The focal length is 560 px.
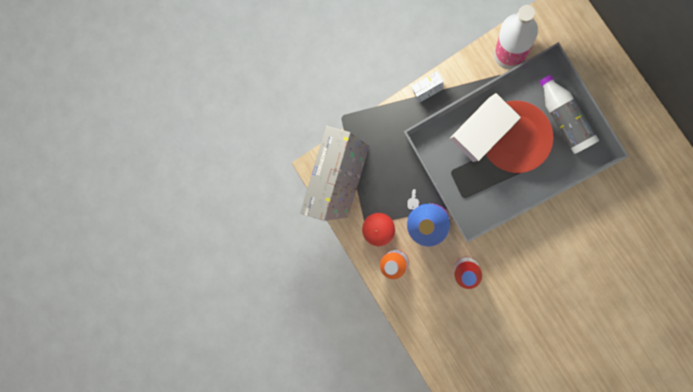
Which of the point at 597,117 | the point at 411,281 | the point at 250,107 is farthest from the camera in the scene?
the point at 250,107

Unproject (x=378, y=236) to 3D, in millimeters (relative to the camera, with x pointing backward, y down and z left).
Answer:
(-1341, 96, -77)

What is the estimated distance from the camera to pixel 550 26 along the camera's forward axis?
1348 mm

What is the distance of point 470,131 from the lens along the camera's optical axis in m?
1.255

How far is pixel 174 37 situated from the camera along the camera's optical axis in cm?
224.0

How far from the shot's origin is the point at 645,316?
51.25 inches

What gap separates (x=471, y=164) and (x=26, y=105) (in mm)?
1947

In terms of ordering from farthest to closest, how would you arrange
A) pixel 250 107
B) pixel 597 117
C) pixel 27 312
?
pixel 27 312
pixel 250 107
pixel 597 117

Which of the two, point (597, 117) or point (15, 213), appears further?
point (15, 213)

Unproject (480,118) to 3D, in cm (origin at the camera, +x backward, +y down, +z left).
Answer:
(-125.4, -17.2, -30.0)

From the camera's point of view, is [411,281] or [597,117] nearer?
[597,117]

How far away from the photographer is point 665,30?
1.104m

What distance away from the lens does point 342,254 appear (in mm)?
2104

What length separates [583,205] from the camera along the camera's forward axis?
1.329 metres

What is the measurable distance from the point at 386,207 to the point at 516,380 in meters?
0.522

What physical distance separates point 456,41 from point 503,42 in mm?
883

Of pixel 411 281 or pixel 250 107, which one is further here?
pixel 250 107

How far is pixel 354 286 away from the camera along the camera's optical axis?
2095 mm

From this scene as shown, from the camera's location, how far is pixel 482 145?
1255 millimetres

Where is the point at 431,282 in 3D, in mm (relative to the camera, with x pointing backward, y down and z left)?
(-1392, 215, -209)

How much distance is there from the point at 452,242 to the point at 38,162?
1836 millimetres

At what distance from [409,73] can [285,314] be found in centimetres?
101.3

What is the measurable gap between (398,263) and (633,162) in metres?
0.598
